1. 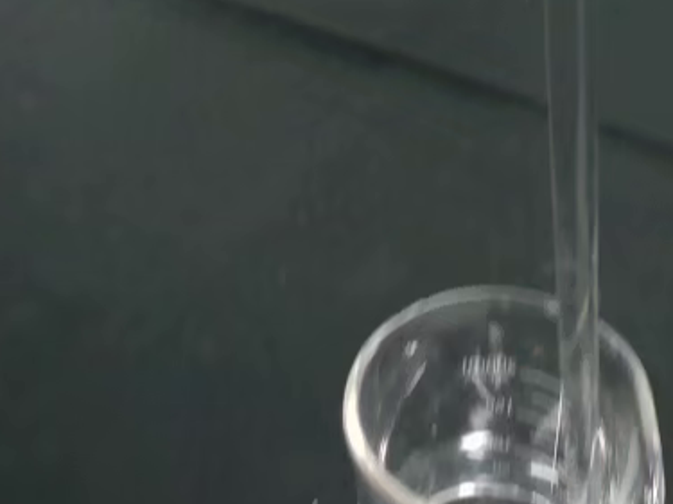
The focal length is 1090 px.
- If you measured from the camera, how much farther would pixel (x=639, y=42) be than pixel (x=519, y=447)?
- around 202 millimeters
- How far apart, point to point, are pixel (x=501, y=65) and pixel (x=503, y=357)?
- around 245 millimeters
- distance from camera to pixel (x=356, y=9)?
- around 529 millimeters
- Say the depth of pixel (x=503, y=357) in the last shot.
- around 274 millimeters
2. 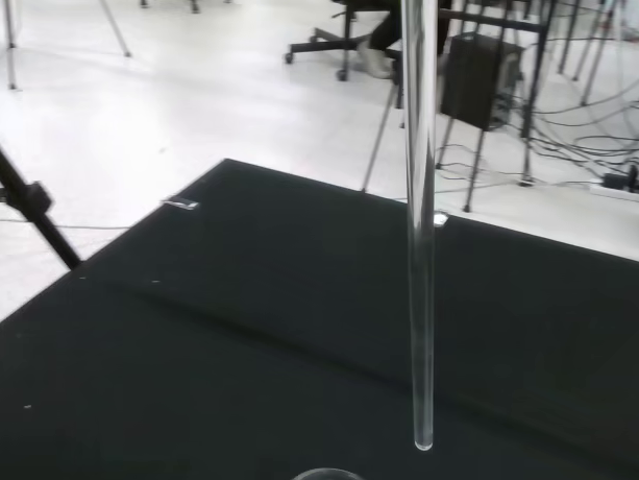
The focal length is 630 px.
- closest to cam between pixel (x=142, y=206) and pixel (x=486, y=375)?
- pixel (x=486, y=375)
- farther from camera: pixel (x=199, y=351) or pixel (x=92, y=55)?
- pixel (x=92, y=55)
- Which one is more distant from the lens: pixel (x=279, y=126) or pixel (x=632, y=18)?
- pixel (x=632, y=18)
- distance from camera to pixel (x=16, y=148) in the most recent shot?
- around 2521 millimeters
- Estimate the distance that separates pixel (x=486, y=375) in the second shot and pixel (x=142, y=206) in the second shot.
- around 1793 millimeters
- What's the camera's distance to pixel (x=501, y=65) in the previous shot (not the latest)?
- around 490 millimeters
